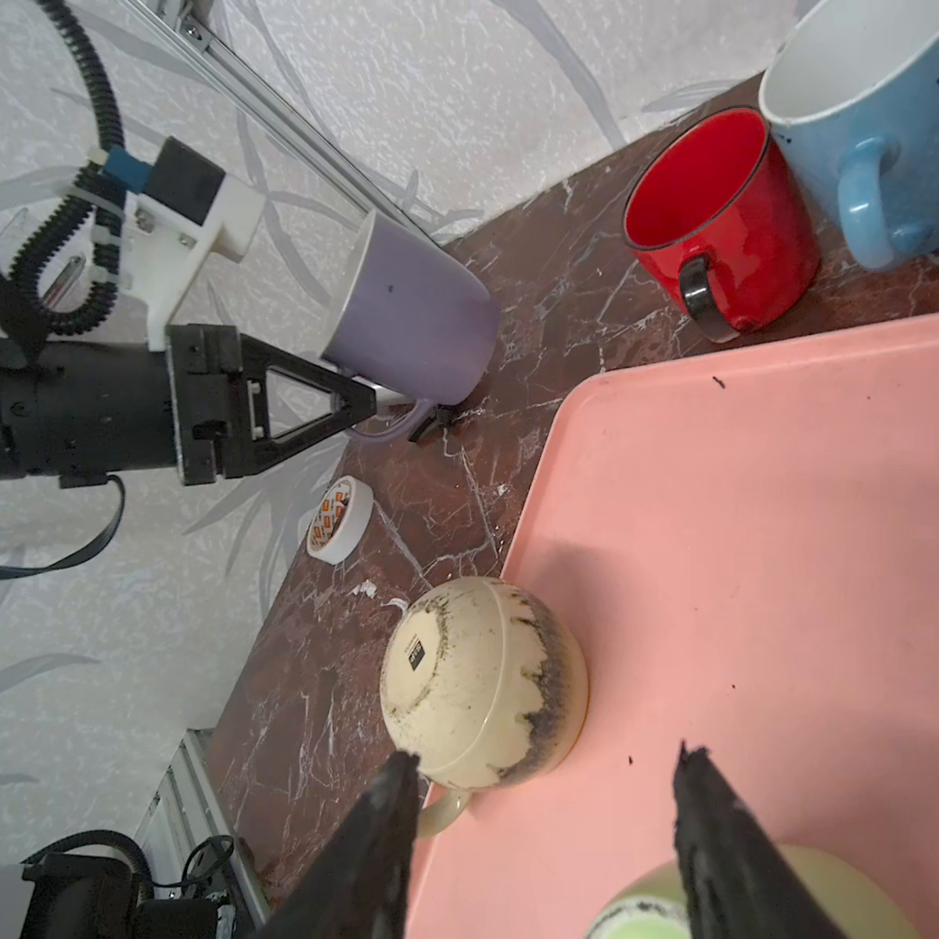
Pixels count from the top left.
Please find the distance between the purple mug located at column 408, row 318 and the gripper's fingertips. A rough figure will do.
25 cm

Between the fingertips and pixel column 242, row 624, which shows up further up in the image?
pixel column 242, row 624

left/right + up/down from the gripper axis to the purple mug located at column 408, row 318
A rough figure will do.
left 7 cm; up 3 cm

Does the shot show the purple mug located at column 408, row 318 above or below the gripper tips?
above

